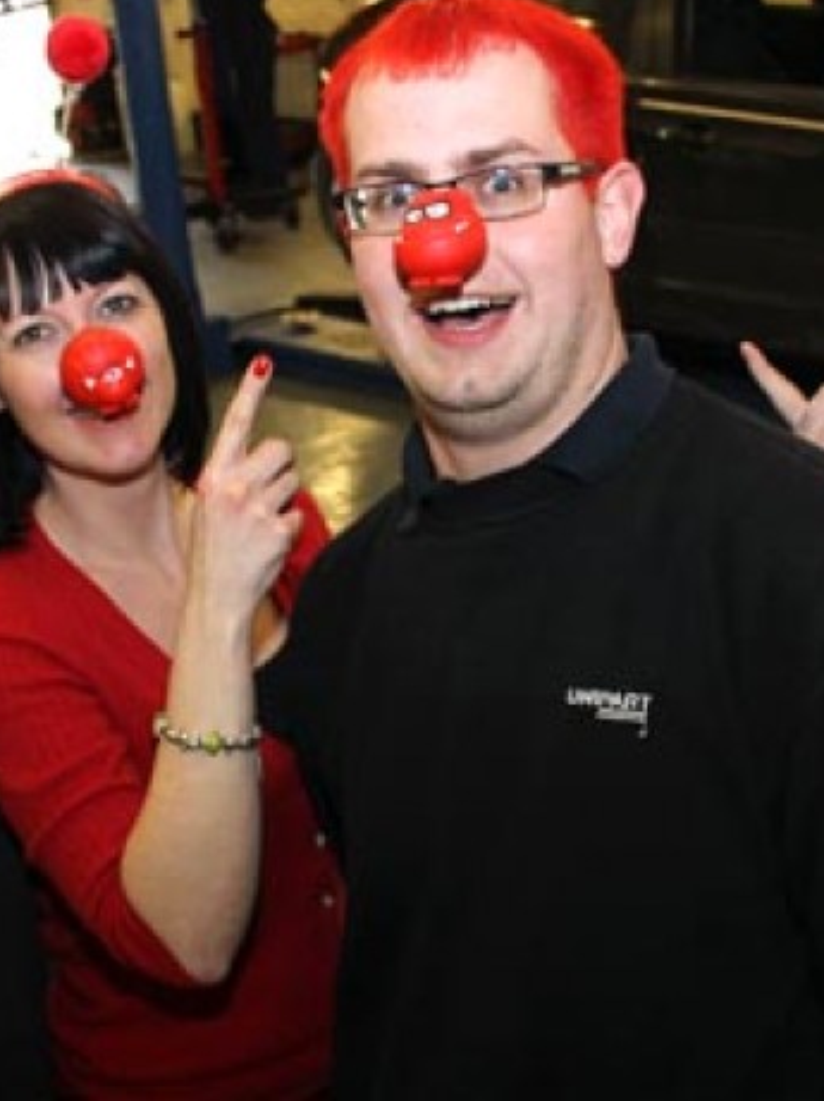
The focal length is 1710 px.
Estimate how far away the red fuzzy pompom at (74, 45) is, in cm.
223.0
